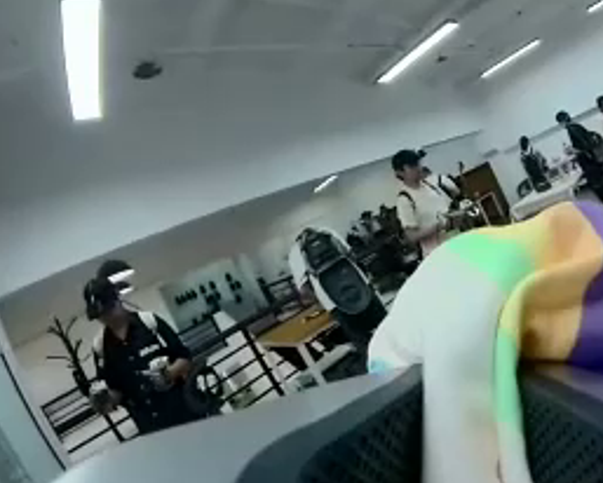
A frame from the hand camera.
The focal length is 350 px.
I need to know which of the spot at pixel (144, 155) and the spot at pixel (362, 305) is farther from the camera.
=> The spot at pixel (144, 155).
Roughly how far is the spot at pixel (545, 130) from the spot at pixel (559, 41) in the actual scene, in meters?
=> 1.53m.
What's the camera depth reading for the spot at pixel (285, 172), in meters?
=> 4.43m.
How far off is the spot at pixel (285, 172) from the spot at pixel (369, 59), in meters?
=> 2.12m.
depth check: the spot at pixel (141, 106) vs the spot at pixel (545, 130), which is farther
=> The spot at pixel (545, 130).
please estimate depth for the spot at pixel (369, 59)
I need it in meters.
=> 4.77m.
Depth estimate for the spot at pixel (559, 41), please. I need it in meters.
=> 3.93m.
